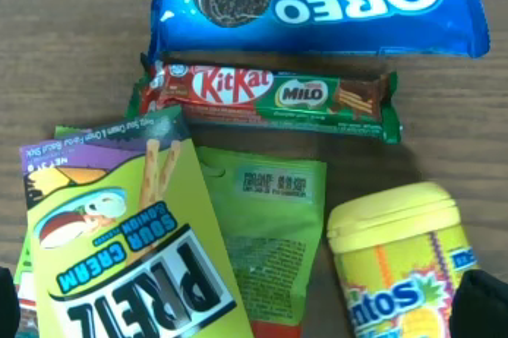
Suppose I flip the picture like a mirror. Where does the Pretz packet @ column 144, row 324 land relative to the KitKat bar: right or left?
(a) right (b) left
(a) right
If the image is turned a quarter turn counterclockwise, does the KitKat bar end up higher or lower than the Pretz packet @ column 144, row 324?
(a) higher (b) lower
(a) higher
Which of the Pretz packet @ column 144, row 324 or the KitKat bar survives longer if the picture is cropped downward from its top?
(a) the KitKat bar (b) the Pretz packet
(b) the Pretz packet
